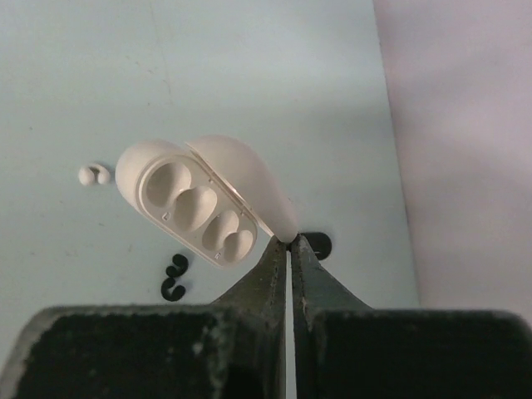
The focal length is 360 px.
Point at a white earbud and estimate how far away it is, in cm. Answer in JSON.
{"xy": [92, 174], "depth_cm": 35.9}
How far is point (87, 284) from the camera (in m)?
0.352
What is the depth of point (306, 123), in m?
0.528
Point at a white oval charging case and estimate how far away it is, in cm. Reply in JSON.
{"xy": [222, 186], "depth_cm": 12.9}
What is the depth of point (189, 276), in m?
0.410
